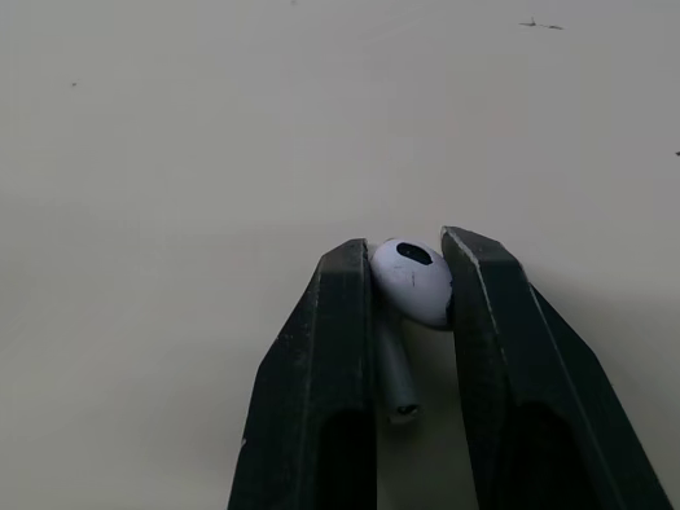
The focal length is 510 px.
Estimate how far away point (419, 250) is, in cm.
9.2
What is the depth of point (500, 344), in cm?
6.4
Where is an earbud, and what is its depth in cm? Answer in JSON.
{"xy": [413, 277], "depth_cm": 8.6}
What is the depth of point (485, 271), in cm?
7.6
